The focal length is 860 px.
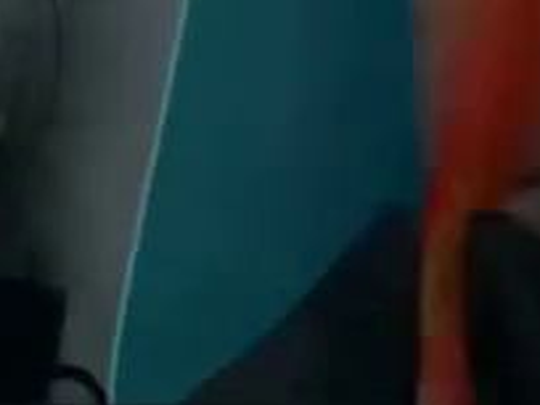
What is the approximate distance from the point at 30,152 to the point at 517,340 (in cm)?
258.2

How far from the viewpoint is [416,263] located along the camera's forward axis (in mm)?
87

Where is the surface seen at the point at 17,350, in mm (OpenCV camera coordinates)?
(-575, 335, 2119)

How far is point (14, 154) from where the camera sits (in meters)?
2.638

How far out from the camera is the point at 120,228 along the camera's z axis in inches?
82.30

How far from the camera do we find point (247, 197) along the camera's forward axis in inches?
9.32

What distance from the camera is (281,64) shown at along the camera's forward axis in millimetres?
239

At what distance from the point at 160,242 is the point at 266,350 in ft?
0.524

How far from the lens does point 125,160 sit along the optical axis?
211.4 centimetres

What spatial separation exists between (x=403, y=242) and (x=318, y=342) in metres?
0.025

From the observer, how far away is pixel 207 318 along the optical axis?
23.2cm

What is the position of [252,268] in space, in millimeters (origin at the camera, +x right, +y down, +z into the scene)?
(-4, 17, 239)

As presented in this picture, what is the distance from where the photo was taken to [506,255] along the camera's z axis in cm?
8.8

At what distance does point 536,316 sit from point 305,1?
18.0cm

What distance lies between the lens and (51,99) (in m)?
2.503

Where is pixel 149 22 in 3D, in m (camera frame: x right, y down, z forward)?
(-0.293, -0.446, 2.130)
